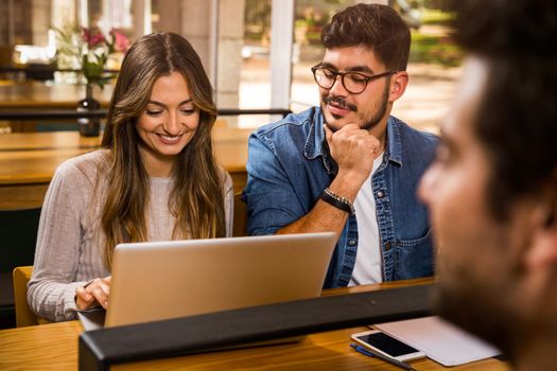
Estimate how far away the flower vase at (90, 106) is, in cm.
405.1
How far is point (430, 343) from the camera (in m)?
1.521
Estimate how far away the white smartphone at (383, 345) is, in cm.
148.9
